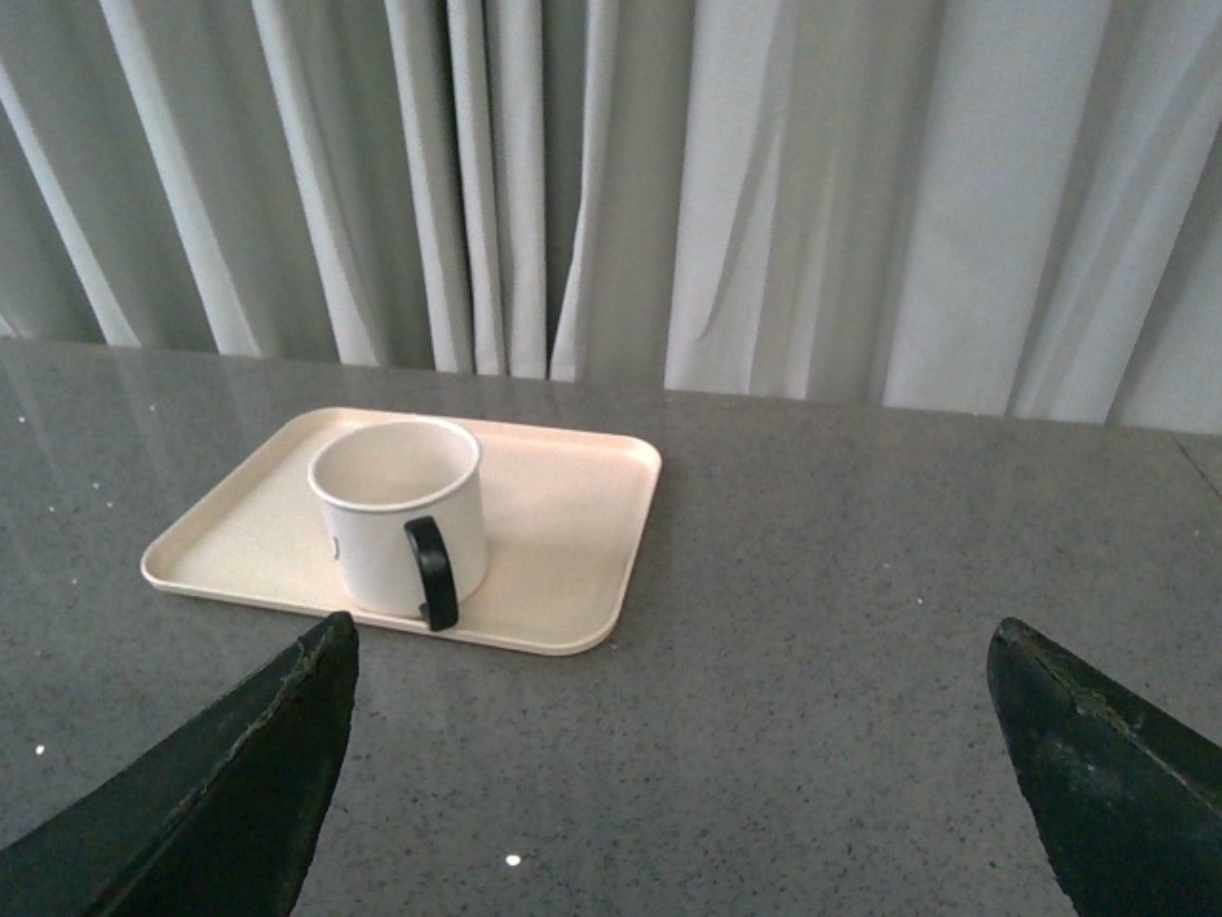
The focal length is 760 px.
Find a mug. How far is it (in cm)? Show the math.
Location: (396, 486)
Edges: (391, 422), (404, 616)
Span in pixels = sqrt((404 - 391)^2 + (616 - 422)^2) = 194 px
Actual span: about 11.9 cm
Distance = focal length * actual span / span in pixels = 760 * 11.9 / 194 = 46.6 cm
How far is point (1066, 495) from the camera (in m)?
0.540
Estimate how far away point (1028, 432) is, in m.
0.616
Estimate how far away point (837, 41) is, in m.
0.494
